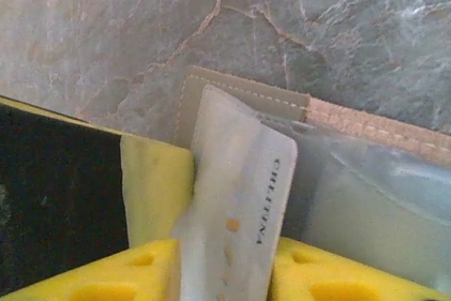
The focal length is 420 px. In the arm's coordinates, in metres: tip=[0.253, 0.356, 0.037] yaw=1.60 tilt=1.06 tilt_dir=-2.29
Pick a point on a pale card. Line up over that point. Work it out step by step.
Pale card: pixel (237, 189)
Where the gripper would land: (230, 255)
Gap right in the picture ≈ -0.001 m
Gap up in the picture ≈ 0.014 m
Picture right, in the arm's axes = (cos(yaw), sin(yaw)) = (cos(1.60), sin(1.60)) = (-0.029, 1.000)
Picture up, in the arm's axes = (-sin(yaw), cos(yaw)) = (-1.000, -0.029)
Move = gap right * picture right + gap up * picture up = -0.001 * (-0.029, 1.000) + 0.014 * (-1.000, -0.029) = (-0.014, -0.001) m
New position = tip + move = (0.253, 0.356) + (-0.014, -0.001) = (0.239, 0.355) m
Distance to move = sqrt((-0.014)^2 + (-0.001)^2) = 0.014 m
Lined up before the move (within 0.02 m)? 0.014 < 0.02, so yes
